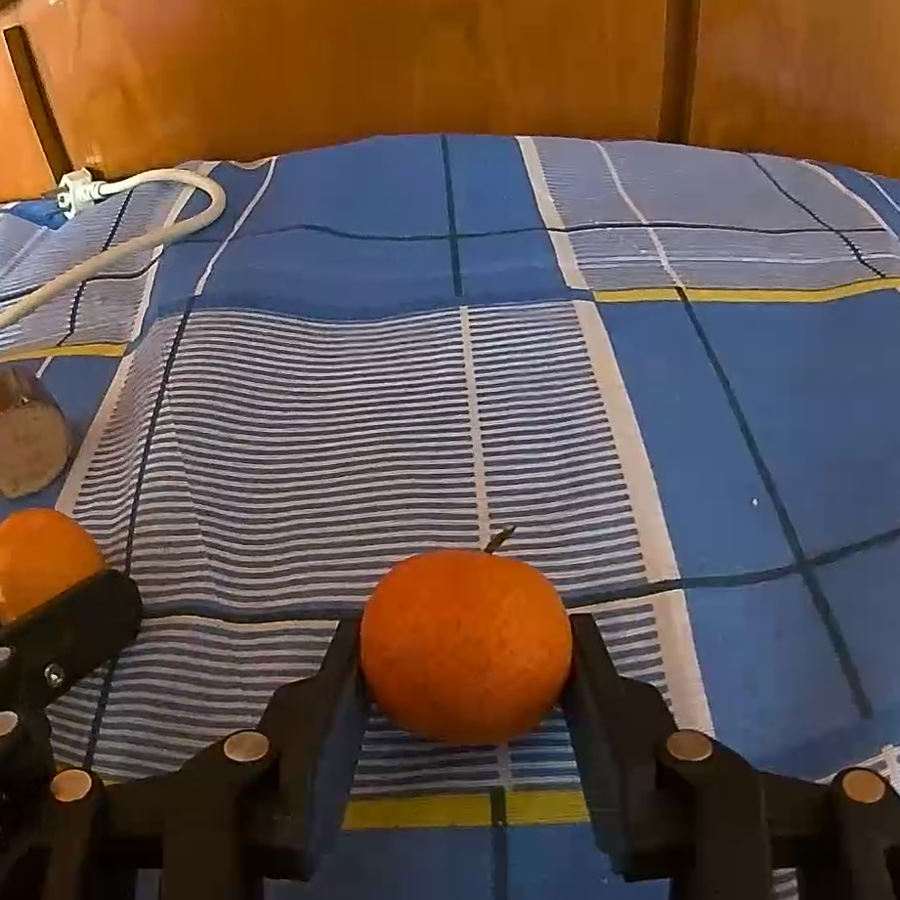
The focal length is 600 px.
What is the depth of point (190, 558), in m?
0.139
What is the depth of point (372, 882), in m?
0.092
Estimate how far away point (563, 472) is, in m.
0.151
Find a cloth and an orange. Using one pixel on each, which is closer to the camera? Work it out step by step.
Cloth: at (859, 480), depth ~ 14.2 cm
Orange: at (468, 647), depth ~ 9.2 cm
Depths: 9.2 < 14.2
Answer: orange
